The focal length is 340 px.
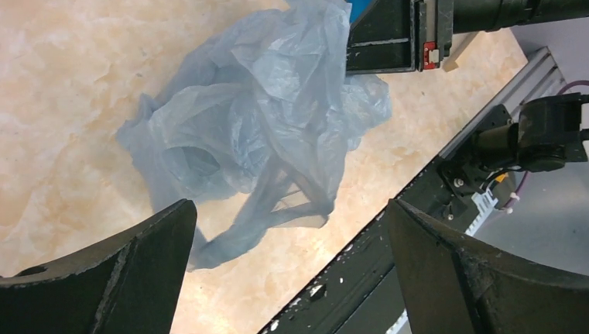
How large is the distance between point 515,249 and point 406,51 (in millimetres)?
448

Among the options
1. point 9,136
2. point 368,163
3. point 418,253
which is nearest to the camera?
point 418,253

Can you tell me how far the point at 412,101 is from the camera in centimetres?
49.4

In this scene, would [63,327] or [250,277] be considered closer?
[63,327]

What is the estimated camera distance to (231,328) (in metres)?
0.347

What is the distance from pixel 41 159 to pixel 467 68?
599mm

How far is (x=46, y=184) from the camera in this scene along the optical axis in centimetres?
29.4

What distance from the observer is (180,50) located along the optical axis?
0.359m

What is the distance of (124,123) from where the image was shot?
325 mm

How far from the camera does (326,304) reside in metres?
0.392

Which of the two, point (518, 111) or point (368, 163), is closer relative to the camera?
point (368, 163)

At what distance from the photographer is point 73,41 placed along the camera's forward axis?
0.316m

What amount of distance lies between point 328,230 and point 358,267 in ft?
0.202

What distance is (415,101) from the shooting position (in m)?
0.496

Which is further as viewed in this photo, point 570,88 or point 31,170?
point 570,88

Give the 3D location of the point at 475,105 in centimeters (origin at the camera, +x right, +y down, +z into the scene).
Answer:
(30.0, -10.1, 55.2)

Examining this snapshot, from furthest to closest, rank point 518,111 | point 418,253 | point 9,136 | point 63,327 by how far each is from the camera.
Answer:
point 518,111
point 9,136
point 418,253
point 63,327

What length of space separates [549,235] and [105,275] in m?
0.707

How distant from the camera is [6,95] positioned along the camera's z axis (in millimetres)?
289

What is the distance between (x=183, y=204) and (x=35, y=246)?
0.240 meters

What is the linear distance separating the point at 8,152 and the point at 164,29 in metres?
0.188

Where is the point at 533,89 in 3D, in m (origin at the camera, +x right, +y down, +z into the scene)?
(0.448, -0.145, 0.623)

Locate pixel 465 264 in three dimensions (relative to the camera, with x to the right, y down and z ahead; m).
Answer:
(0.042, 0.024, 0.083)
